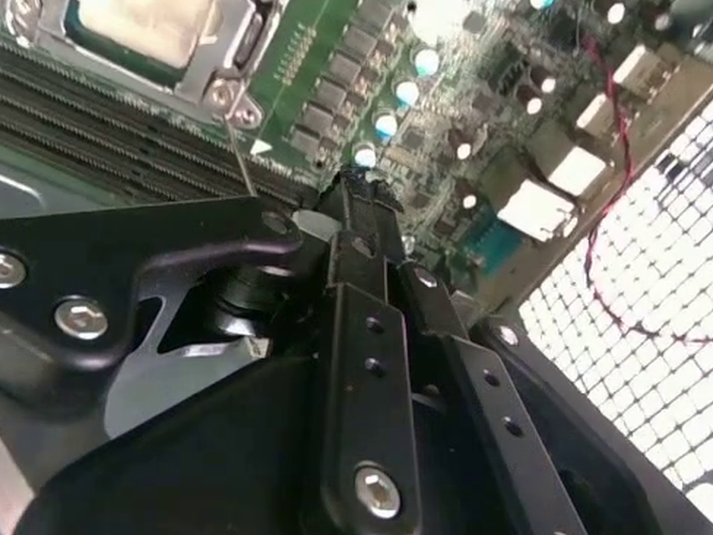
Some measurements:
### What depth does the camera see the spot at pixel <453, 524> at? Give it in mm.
About 73mm

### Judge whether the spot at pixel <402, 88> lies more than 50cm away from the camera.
No

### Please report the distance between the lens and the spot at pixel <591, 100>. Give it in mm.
About 198mm

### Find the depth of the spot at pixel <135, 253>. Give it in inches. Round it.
About 3in

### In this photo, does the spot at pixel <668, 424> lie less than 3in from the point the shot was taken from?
No

